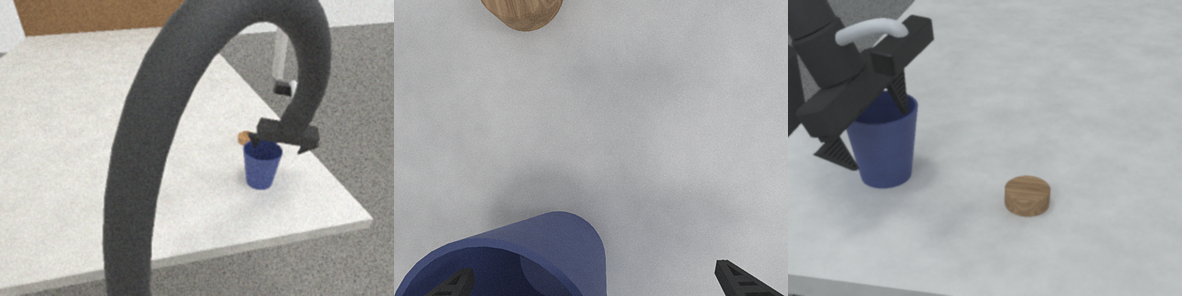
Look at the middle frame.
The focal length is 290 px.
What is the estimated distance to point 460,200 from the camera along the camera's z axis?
201mm

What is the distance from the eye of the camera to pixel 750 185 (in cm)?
16.7

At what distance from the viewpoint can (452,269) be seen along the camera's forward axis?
0.13 m

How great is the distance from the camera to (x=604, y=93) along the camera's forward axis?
0.18 m

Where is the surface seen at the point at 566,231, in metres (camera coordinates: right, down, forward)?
(-0.012, 0.040, 0.139)

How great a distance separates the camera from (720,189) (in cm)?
17.0

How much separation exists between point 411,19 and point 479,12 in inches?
2.08

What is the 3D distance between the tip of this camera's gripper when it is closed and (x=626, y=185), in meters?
0.07

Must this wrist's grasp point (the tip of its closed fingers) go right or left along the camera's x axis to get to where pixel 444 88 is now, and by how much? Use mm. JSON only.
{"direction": "left", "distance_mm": 103}

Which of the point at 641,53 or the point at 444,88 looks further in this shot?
the point at 444,88

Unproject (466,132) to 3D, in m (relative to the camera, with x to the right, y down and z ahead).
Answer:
(-0.086, -0.010, 0.199)

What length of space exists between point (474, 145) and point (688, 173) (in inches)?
5.58

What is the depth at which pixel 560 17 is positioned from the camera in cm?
18.4

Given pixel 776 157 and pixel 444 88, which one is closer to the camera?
pixel 776 157

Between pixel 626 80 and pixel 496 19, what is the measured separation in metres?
0.10

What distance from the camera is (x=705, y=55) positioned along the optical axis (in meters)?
0.17

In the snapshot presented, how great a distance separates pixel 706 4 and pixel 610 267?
0.17 m

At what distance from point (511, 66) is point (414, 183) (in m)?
0.11

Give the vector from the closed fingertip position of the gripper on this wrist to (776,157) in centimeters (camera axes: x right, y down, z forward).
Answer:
(10.4, -4.2, 5.3)

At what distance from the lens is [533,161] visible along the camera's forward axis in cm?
19.1

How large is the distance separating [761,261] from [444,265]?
0.550ft

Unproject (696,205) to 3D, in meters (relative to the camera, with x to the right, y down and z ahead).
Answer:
(0.063, 0.034, 0.173)

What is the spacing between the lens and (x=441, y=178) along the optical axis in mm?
203
